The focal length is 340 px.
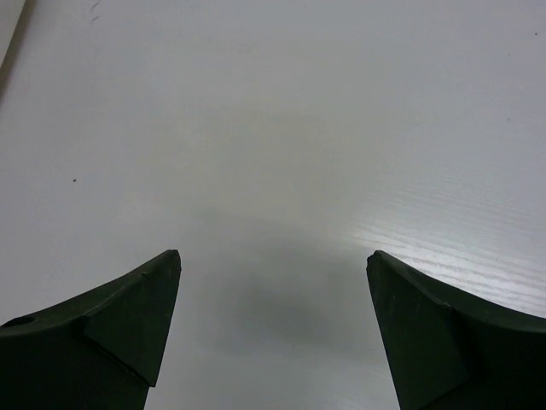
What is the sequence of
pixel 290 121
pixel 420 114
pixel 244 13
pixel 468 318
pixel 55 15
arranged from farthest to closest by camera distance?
pixel 55 15, pixel 244 13, pixel 290 121, pixel 420 114, pixel 468 318

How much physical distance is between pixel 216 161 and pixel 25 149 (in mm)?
232

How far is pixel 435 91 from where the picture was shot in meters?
0.276

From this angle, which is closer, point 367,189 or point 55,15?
point 367,189

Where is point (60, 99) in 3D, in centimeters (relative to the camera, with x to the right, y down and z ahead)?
(-24.2, -12.2, 36.9)

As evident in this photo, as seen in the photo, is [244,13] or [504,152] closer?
[504,152]

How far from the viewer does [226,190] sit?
0.305 m

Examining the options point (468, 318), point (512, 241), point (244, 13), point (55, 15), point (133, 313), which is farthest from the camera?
point (55, 15)

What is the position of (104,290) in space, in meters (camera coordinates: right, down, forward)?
(-0.051, 0.024, 0.097)

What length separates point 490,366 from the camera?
64 mm

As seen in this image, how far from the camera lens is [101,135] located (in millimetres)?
348

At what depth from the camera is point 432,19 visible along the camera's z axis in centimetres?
28.4

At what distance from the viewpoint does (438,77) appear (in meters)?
0.277

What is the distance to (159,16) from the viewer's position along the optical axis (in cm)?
35.3

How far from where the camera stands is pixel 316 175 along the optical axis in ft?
0.945

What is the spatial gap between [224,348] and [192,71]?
26.2cm

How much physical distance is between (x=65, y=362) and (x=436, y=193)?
0.261 meters

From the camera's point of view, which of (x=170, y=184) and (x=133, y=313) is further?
(x=170, y=184)

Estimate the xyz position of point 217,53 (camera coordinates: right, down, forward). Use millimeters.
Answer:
(-60, -154, 330)

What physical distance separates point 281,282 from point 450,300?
0.199 m

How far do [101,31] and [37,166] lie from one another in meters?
0.166

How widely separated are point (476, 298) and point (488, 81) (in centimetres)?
24.8

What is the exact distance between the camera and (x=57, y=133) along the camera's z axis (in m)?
0.362
